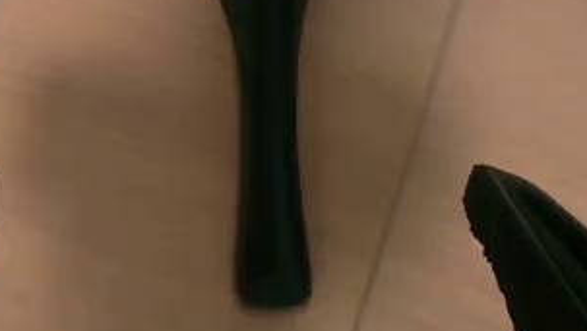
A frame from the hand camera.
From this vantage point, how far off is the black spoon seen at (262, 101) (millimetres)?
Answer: 200
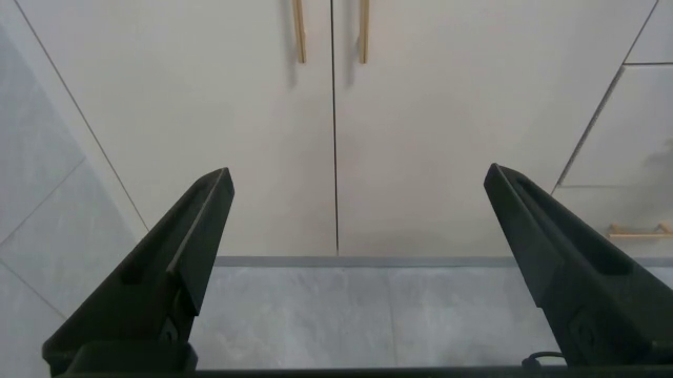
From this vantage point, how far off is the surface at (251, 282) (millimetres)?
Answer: 820
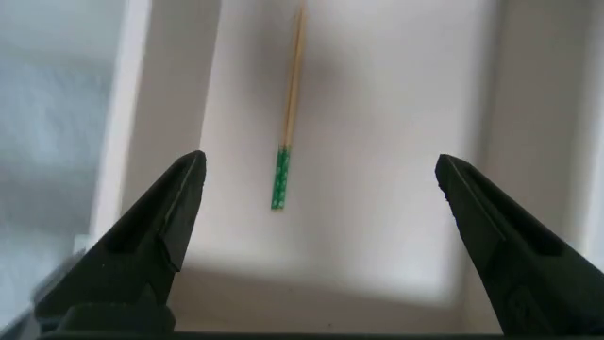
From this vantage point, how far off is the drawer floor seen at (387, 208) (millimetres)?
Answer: 364
